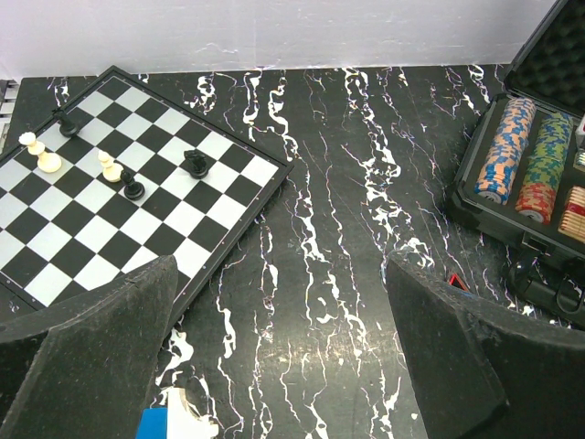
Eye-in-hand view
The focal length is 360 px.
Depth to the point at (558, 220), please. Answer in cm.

roughly 42.1 cm

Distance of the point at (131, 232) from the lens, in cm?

roughly 41.3 cm

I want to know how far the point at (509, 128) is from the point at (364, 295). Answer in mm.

roughly 292 mm

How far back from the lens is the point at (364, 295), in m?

roughly 0.420 m

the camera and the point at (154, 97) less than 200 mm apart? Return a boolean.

false

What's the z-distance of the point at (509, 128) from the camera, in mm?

roughly 461 mm

